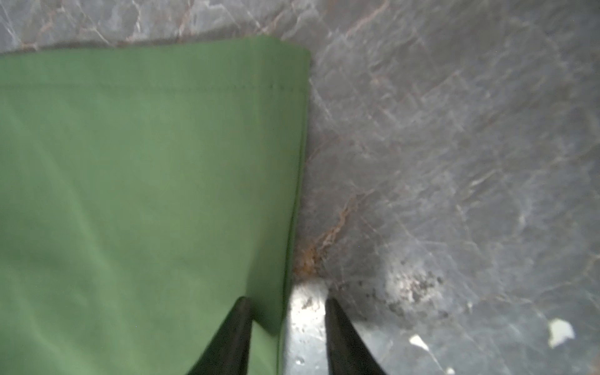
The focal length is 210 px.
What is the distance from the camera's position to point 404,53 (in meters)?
0.073

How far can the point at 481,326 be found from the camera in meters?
0.083

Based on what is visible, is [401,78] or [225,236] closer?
[401,78]

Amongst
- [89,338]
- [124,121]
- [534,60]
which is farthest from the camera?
[89,338]

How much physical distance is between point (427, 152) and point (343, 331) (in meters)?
0.066

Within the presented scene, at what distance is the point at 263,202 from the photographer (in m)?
0.092

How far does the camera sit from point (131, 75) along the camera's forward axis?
0.310 ft

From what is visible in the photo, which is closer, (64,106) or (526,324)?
(526,324)

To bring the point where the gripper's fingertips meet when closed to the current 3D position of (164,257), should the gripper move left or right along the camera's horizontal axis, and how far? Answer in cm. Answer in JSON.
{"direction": "left", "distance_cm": 6.2}

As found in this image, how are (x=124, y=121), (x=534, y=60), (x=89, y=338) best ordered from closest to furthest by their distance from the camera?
1. (x=534, y=60)
2. (x=124, y=121)
3. (x=89, y=338)

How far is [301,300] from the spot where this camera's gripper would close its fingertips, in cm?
0.6

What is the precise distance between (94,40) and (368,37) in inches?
4.77

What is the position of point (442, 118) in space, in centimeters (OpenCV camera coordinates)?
(5.4, -2.3, 7.4)

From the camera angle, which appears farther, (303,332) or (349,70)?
(303,332)

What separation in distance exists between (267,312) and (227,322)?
1.14 inches

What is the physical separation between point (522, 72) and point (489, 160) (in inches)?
1.04

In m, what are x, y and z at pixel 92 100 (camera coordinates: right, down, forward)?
(-0.093, -0.038, 0.099)

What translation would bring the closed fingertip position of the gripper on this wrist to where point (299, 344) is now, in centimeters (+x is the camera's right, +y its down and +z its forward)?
(0.5, 2.1, 0.7)

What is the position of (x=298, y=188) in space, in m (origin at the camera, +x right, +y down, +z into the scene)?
(0.004, 0.000, 0.088)

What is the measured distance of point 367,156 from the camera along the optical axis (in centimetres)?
8.1

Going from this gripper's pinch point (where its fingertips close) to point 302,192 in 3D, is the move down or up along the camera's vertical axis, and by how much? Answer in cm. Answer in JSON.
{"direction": "up", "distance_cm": 4.9}

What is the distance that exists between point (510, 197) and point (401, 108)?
0.156 ft

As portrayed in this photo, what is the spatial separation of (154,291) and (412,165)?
0.131m

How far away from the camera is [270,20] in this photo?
80 millimetres

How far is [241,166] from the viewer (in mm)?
91

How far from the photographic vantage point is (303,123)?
0.084 metres

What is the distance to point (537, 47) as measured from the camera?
0.215ft
